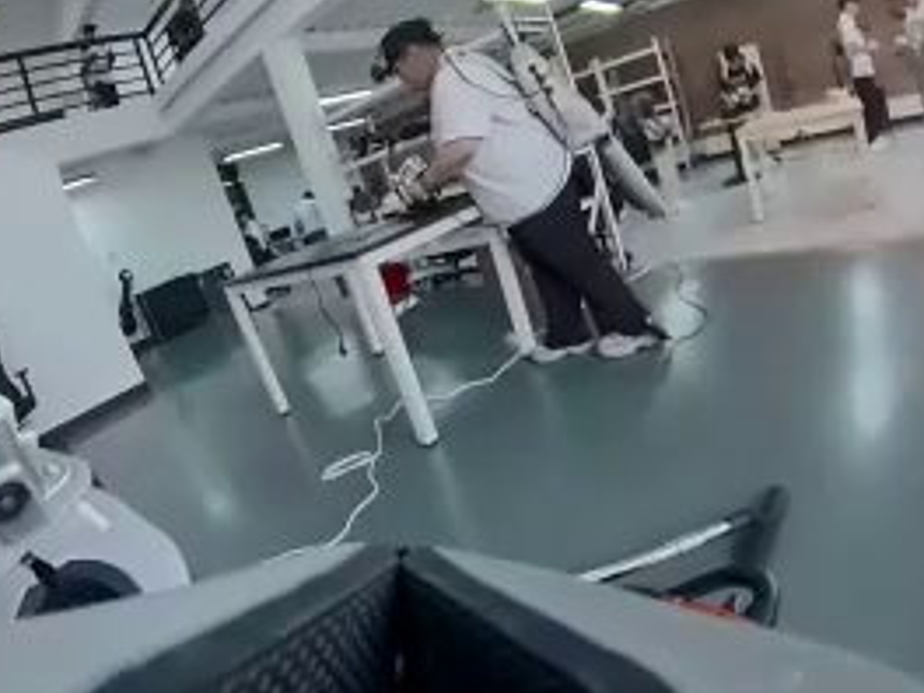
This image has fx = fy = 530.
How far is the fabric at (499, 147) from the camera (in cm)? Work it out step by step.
Physical span ≈ 59.3 cm
Opposite edges: (438, 72), (544, 202)
Apparent span = √((544 − 438)² + (202 − 72)²) = 168 px
Distance from the camera = focal length × physical span ÷ apparent span = 530 × 59.3 ÷ 168 = 187.1 cm
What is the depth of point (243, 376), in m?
3.333
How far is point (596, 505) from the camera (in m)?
1.188
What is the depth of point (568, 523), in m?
1.168
